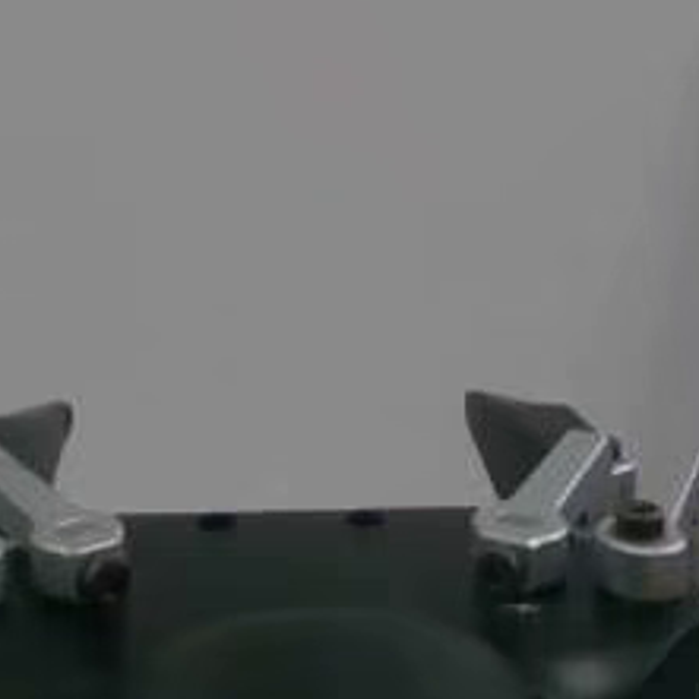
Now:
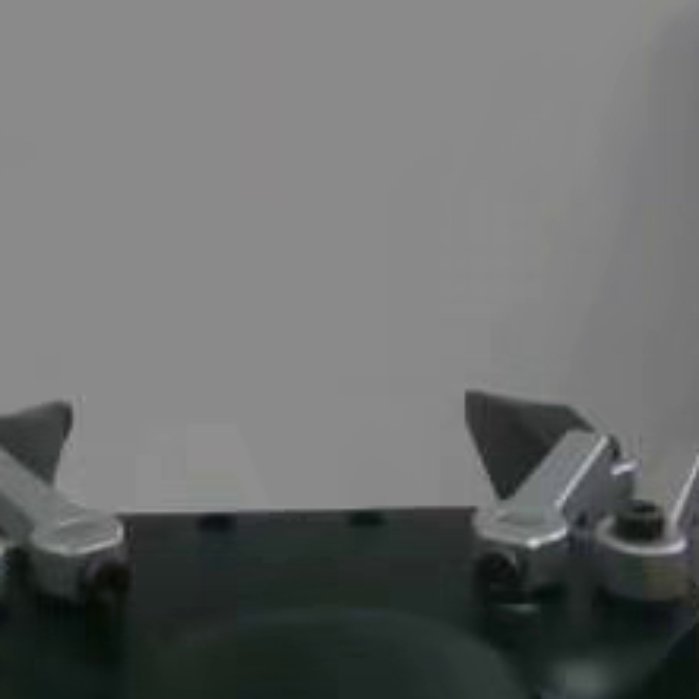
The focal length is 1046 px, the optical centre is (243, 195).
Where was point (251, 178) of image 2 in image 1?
[314, 229]
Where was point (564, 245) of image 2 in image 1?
[630, 270]
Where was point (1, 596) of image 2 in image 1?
on the gripper
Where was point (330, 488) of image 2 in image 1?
hidden
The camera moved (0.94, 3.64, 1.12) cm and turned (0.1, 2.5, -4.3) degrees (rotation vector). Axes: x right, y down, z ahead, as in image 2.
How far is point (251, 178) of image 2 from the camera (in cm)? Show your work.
In image 1: (314, 229)
Lens distortion: small
Corrected for the turn = (314, 229) rotated by (-0.1, -2.5, 4.3) degrees = (265, 234)
Shift in y = 234 - 178 = 56 px
Pixels from centre = 234 - 195 = 39 px
Depth = (focal length * move down - pixels from centre * move ahead) / shift = (1046 * 3.64 - 39 * 1.12) / 56 = (3807.44 - 43.68) / 56 = 3763.76 / 56 = 67.2 cm
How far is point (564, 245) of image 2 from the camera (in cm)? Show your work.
In image 1: (630, 270)
Lens distortion: small
Corrected for the turn = (630, 270) rotated by (-0.1, -2.5, 4.3) degrees = (572, 297)
Shift in y = 297 - 245 = 52 px
Pixels from centre = 297 - 195 = 102 px
Depth = (focal length * move down - pixels from centre * move ahead) / shift = (1046 * 3.64 - 102 * 1.12) / 52 = (3807.44 - 114.24) / 52 = 3693.2 / 52 = 71.0 cm
